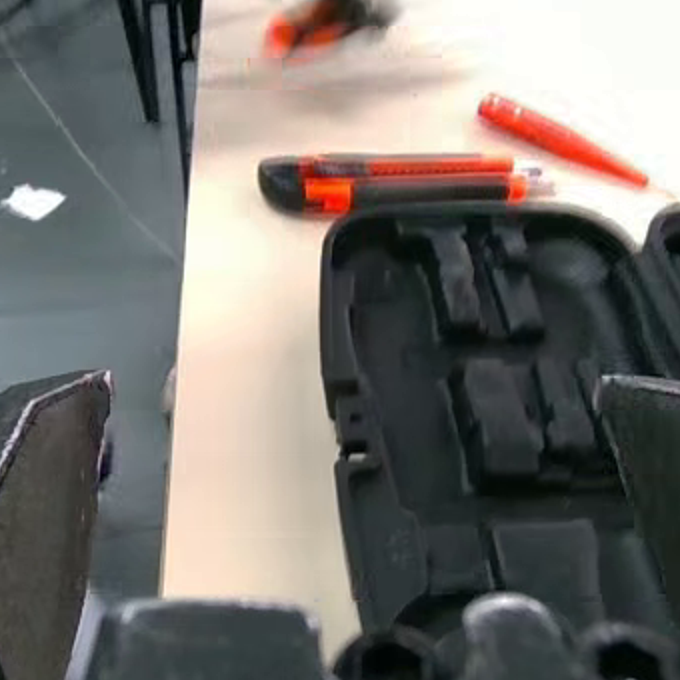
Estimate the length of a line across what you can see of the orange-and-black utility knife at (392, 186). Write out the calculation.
True span ≈ 15.1 cm
Opposite edges: (261, 186), (549, 186)
Apparent span = 549 − 261 = 288 px
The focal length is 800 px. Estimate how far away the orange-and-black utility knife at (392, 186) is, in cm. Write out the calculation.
Distance from the camera = focal length × true span / apparent span = 800 × 15.1 / 288 = 41.9 cm
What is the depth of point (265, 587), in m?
0.27
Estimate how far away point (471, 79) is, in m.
0.50
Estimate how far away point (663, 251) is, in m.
0.35
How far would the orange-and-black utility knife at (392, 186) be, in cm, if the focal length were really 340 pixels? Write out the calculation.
Distance from the camera = focal length × true span / apparent span = 340 × 15.1 / 288 = 17.8 cm
